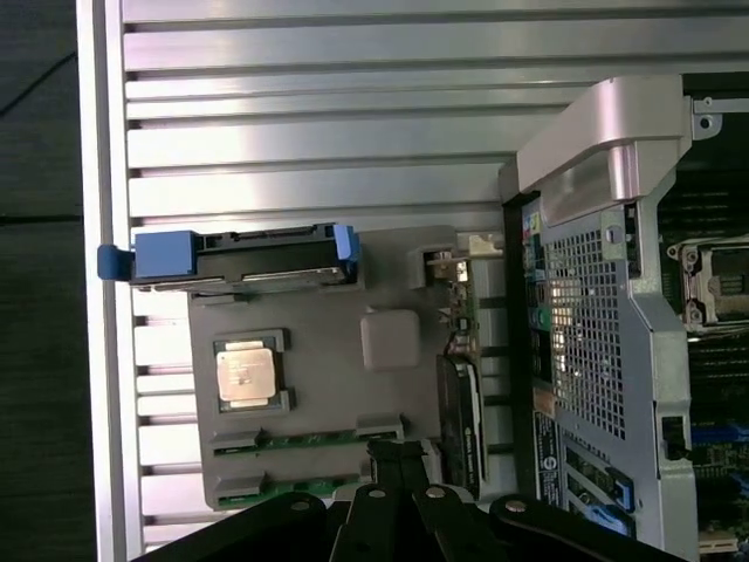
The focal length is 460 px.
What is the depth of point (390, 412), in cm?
36.3
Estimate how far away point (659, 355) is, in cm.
20.8
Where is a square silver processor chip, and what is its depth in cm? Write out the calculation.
Position in the image: (246, 371)
Edge pixels: (243, 349), (250, 405)
Apparent size = sqrt((250 - 243)**2 + (405 - 349)**2) = 56 px
True size ~ 4.4 cm
Distance from the camera = focal length * true size / apparent size = 460 * 4.4 / 56 = 36.1 cm
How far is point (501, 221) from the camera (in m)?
0.378
